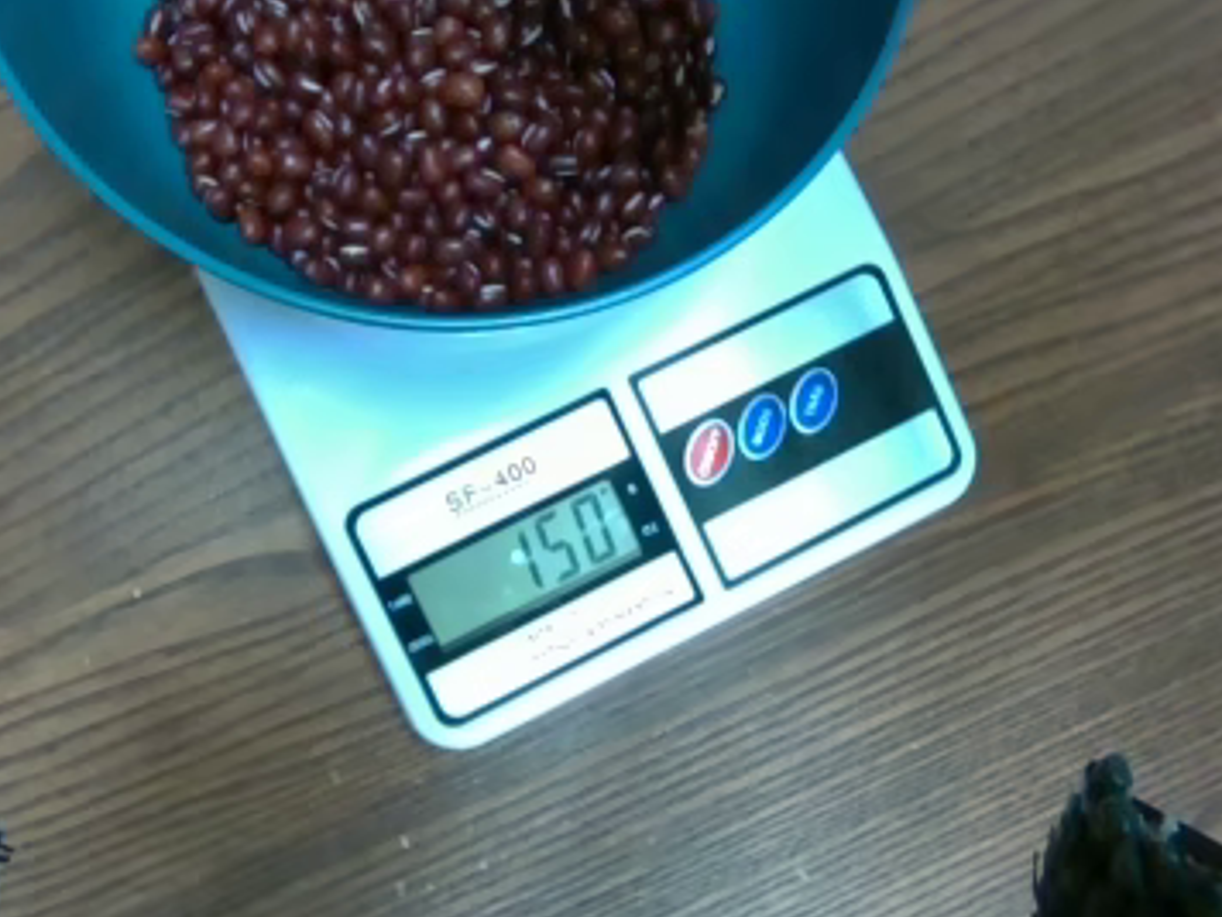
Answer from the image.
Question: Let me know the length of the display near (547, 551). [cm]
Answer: 5

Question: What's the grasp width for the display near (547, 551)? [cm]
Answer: 2

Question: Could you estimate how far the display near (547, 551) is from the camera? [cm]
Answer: 26

